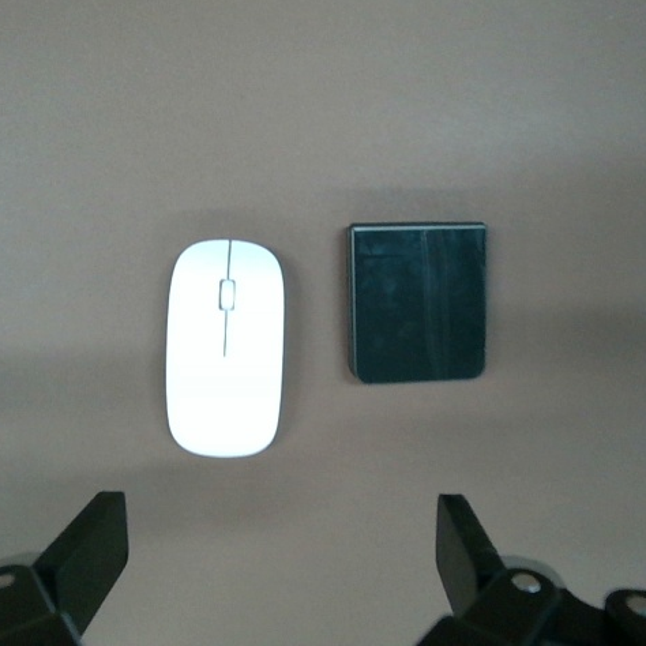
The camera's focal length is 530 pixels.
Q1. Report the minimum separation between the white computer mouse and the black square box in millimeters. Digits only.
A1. 35

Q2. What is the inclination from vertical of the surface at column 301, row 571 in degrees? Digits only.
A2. 90

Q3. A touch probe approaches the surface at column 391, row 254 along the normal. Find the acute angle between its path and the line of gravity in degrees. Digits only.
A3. 0

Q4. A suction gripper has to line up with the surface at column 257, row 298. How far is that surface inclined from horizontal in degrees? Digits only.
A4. 7

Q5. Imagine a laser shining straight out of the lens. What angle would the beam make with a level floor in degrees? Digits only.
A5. 82

